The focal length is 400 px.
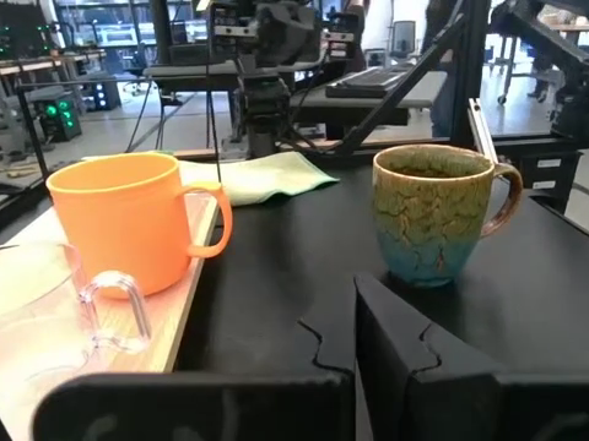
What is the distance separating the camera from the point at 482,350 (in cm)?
28.0

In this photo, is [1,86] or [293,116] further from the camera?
[1,86]

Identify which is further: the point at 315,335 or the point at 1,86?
the point at 1,86

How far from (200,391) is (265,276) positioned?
0.36 metres

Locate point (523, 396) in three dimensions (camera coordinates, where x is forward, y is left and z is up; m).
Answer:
(0.034, -0.020, -0.016)

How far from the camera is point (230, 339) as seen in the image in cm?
31.3

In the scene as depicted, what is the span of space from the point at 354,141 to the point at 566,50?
0.39 meters

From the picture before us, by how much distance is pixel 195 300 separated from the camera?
1.189 feet

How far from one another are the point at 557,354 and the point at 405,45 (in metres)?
4.66

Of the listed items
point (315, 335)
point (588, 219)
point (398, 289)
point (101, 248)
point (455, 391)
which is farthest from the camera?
point (588, 219)

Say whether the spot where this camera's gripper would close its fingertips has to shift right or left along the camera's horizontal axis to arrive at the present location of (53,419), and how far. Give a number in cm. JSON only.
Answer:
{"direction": "left", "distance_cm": 3.8}

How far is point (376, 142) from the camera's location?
707 millimetres

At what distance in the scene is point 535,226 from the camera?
432 mm

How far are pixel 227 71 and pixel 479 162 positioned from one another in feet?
2.40

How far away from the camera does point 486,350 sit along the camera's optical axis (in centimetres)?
28.0

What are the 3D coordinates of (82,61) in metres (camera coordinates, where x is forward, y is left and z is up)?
(4.273, 2.208, 1.663)

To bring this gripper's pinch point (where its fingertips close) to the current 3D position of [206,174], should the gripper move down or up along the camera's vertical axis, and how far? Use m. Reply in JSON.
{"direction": "up", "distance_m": 0.085}

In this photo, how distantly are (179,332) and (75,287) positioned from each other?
0.11 meters

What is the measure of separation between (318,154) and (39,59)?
4062mm

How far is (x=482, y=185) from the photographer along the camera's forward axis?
30.0cm

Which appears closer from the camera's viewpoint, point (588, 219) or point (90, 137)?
point (588, 219)

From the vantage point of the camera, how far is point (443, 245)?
12.45 inches

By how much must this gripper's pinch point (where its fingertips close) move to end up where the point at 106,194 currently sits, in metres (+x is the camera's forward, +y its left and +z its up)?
(0.141, 0.132, 0.036)

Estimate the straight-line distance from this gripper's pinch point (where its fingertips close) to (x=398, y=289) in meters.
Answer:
0.26

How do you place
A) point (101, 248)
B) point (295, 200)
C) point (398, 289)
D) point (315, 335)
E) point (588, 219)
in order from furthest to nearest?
point (588, 219), point (295, 200), point (398, 289), point (101, 248), point (315, 335)

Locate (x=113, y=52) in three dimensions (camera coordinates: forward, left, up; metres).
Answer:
(4.453, 1.973, 1.846)

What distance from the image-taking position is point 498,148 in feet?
2.16
